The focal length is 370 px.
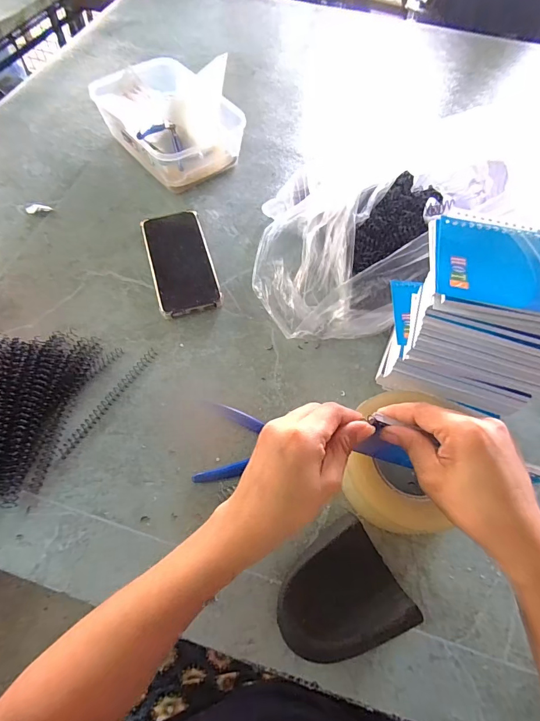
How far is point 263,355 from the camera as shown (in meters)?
0.459

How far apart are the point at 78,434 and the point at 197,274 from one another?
0.806 feet

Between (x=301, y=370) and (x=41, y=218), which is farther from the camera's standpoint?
(x=41, y=218)

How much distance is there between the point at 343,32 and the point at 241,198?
0.673 m

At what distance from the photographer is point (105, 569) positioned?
0.352 meters

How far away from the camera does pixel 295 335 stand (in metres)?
0.455

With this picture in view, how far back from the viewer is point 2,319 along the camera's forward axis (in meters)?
0.470

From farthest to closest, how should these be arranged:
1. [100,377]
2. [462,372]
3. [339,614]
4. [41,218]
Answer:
[41,218]
[100,377]
[462,372]
[339,614]

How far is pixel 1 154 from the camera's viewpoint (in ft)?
2.045

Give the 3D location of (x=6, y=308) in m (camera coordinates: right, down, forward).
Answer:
(-0.340, -0.067, 0.482)

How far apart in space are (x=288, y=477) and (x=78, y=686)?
17.8cm

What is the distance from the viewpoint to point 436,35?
2.938ft

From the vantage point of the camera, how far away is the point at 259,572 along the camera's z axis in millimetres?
349

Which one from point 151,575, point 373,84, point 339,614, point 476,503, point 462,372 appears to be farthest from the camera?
point 373,84

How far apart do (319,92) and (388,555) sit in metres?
0.812

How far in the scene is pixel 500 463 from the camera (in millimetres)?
226

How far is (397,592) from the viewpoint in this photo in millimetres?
329

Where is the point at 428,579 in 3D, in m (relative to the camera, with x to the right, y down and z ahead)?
(0.150, 0.207, 0.355)

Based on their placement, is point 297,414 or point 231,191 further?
point 231,191

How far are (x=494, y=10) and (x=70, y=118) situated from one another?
5.654 feet

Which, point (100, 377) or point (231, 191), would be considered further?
point (231, 191)

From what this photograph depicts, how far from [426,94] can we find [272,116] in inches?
12.87

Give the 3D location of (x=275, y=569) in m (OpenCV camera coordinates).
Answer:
(0.005, 0.196, 0.350)
